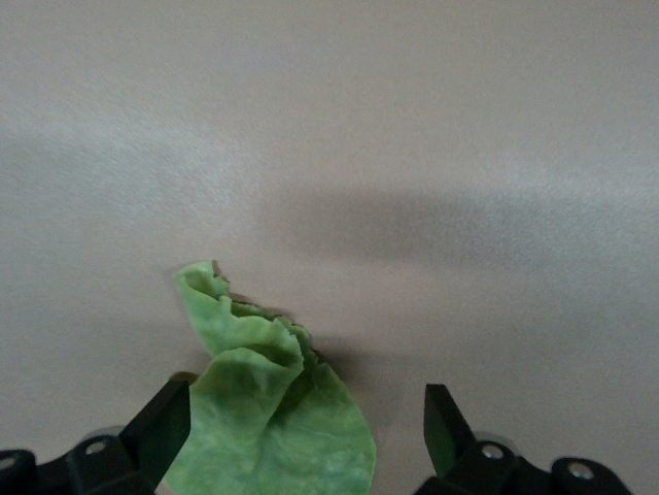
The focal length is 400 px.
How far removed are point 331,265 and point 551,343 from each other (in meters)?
0.112

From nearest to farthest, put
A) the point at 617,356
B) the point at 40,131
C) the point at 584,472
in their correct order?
the point at 584,472, the point at 40,131, the point at 617,356

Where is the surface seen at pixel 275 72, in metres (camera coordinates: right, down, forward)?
(-0.024, -0.076, 0.169)

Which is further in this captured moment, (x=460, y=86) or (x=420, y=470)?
(x=420, y=470)

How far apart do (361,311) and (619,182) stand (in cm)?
13.1

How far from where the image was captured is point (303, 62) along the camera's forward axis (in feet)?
0.553

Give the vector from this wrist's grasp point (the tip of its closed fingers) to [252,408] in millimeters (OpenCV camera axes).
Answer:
(-25, 7, 10)

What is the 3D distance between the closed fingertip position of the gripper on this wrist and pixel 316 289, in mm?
49

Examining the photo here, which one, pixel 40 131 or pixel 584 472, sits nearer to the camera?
pixel 584 472

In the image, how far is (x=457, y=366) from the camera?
7.45 inches

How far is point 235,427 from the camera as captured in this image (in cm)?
17.8

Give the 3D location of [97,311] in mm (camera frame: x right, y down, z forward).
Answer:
(-107, 27, 180)

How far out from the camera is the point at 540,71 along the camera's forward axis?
17.2 cm

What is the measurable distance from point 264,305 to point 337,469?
0.285ft

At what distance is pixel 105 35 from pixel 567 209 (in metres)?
0.214

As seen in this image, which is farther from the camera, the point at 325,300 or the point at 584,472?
the point at 325,300

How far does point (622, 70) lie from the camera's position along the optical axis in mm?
174

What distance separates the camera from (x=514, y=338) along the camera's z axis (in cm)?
18.8

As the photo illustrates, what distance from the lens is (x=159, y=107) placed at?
6.65 inches

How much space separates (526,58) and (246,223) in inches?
5.57

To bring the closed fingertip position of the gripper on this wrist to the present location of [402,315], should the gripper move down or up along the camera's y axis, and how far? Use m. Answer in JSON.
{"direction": "up", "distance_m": 0.033}

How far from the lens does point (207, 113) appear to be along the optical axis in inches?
6.69

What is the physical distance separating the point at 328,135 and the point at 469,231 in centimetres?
7.6

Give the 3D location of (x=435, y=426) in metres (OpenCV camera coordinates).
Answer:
(0.035, 0.059, 0.135)

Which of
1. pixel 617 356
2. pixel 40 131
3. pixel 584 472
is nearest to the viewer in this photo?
pixel 584 472

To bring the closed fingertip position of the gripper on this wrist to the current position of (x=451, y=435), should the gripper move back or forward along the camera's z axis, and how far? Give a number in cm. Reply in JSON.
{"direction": "back", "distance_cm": 4.8}

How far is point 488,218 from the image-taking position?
0.180 meters
